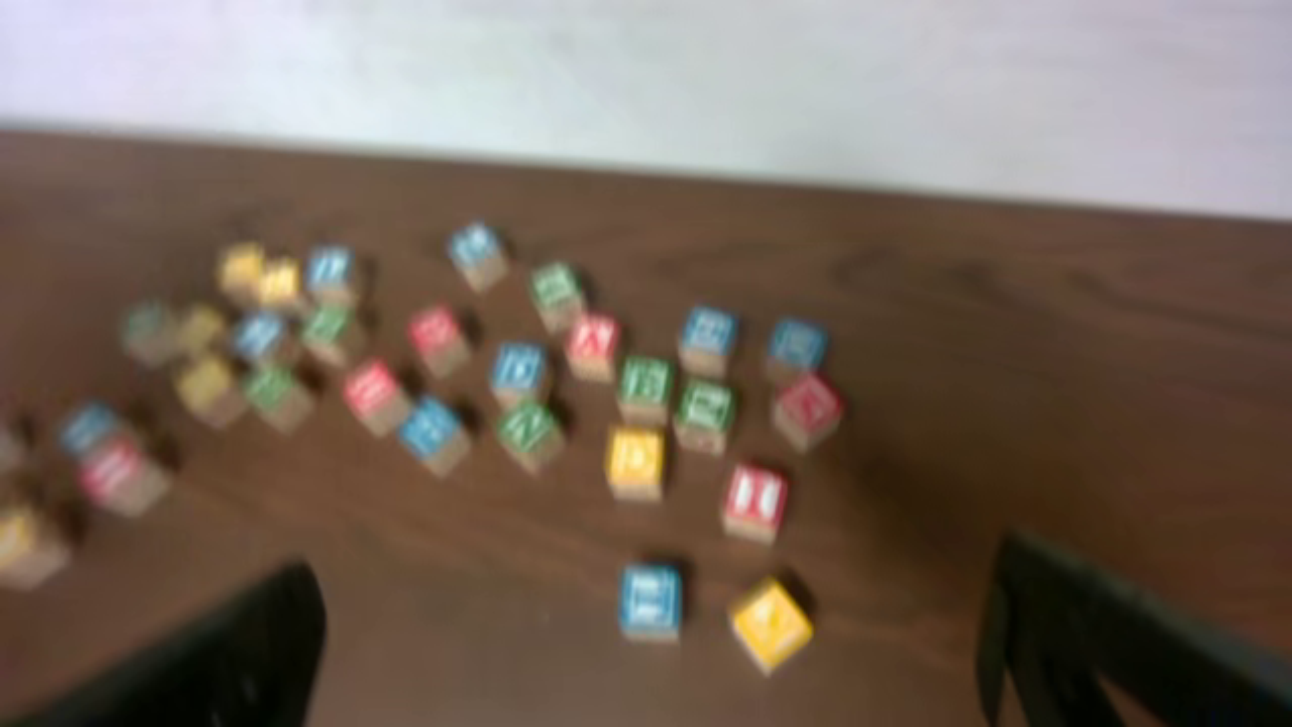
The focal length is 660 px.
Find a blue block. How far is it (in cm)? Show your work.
Location: (796, 346)
Edge pixels: (774, 336), (822, 352)
Apparent size = √((822 − 774)² + (352 − 336)²) = 51 px
Actual size ≈ 3.2 cm
Depth = focal length × actual size / apparent size = 660 × 3.2 / 51 = 41.4 cm
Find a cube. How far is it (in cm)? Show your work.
Location: (653, 582)
Edge pixels: (620, 602), (681, 602)
Apparent size = 681 − 620 = 61 px
Actual size ≈ 3.3 cm
Depth = focal length × actual size / apparent size = 660 × 3.3 / 61 = 35.7 cm
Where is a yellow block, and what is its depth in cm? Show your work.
Location: (770, 618)
Edge pixels: (744, 645), (794, 604)
Apparent size = √((794 − 744)² + (645 − 604)²) = 65 px
Actual size ≈ 3.4 cm
Depth = focal length × actual size / apparent size = 660 × 3.4 / 65 = 34.5 cm
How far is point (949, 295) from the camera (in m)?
0.468
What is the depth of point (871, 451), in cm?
41.5
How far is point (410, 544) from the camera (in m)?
0.415
